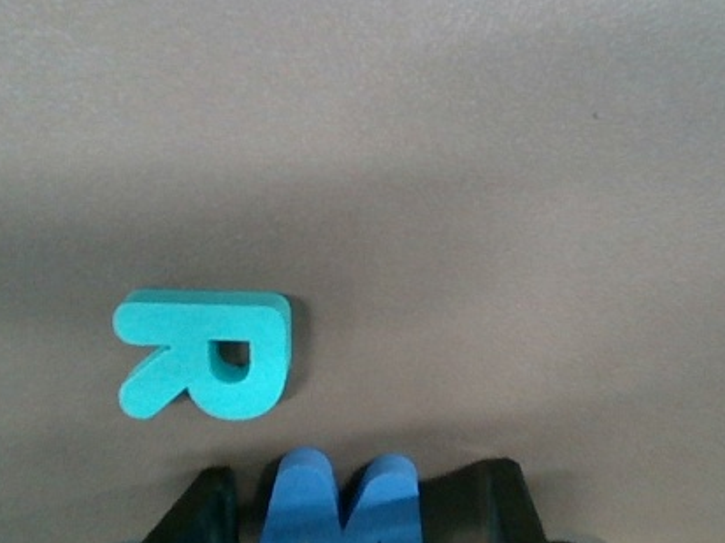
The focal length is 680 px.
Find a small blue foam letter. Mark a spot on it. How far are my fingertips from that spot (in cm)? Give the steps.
Where the fingertips would meet: at (361, 489), depth ≈ 16.4 cm
Small blue foam letter: at (385, 519), depth ≈ 14.5 cm
Forward = object depth − fingertip depth = 14.5 − 16.4 = -1.9 cm
Right of the fingertips ≈ 0.6 cm
Down from the fingertips ≈ 0.0 cm
Distance = √(forward² + right² + down²) = √((-1.9)² + 0.6² + 0.0²) = 2.0 cm
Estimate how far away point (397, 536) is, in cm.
14.6
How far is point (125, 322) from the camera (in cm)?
13.3
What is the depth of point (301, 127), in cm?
13.2
